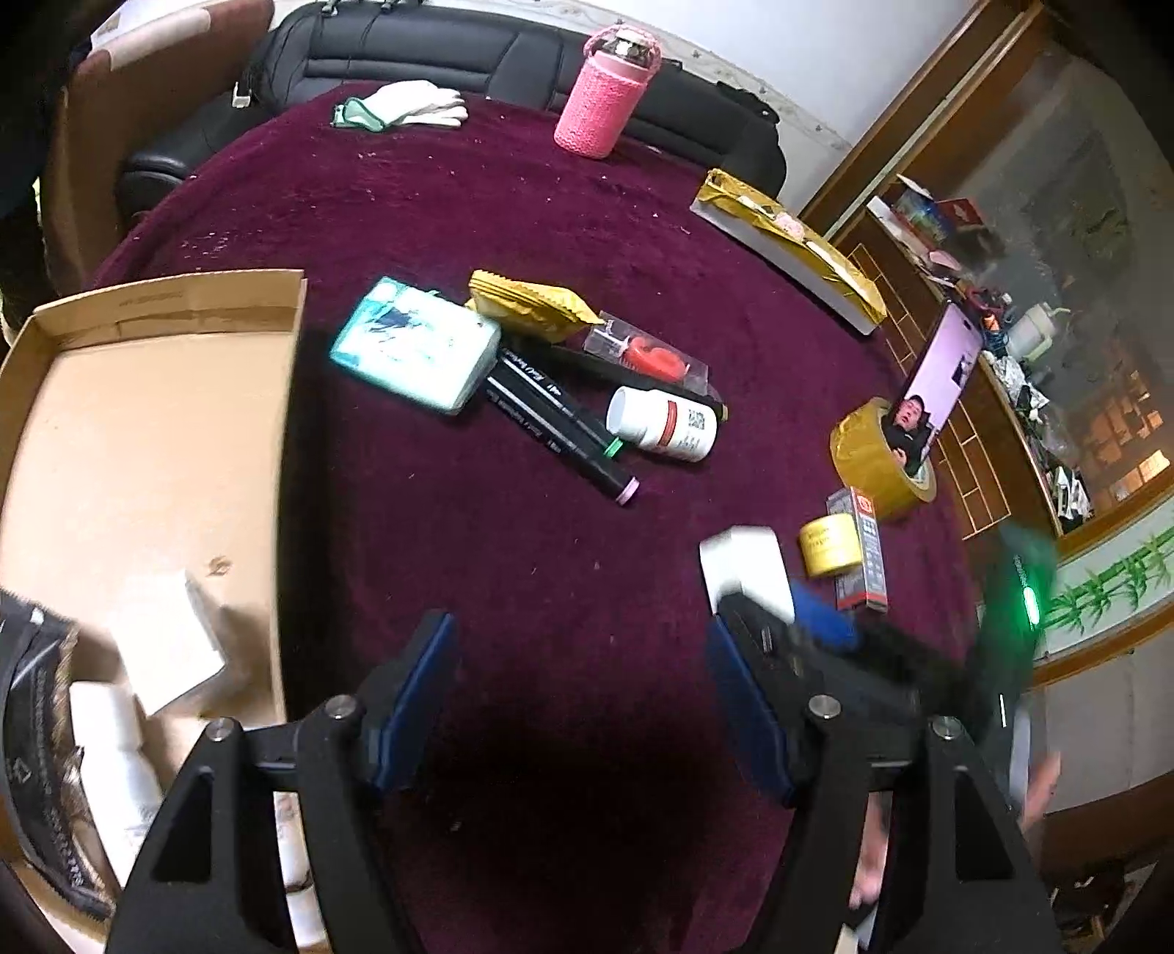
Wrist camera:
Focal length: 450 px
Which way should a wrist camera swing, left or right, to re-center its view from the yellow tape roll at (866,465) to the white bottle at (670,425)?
Left
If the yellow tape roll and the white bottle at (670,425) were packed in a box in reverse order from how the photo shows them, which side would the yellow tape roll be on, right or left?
Left
